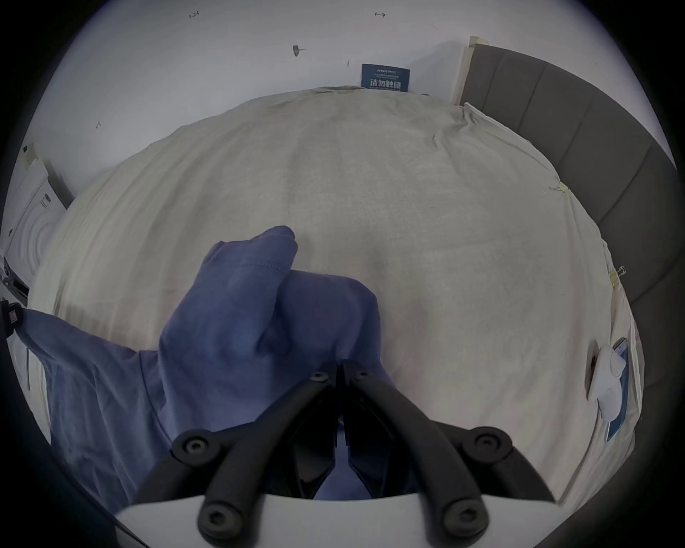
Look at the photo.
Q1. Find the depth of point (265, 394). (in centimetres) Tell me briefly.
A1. In this image, the depth of point (265, 394) is roughly 9.1 cm.

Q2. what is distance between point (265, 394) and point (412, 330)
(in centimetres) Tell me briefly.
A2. The distance of point (265, 394) from point (412, 330) is about 9.8 cm.

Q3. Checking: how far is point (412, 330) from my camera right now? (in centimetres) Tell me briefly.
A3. The range from the camera to point (412, 330) is 12.5 cm.

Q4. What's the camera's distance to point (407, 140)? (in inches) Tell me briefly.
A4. Point (407, 140) appears at a camera distance of 9.9 in.

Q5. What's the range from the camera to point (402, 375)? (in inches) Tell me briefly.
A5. The estimated depth of point (402, 375) from the camera is 4.4 in.

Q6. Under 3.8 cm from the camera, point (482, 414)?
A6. no

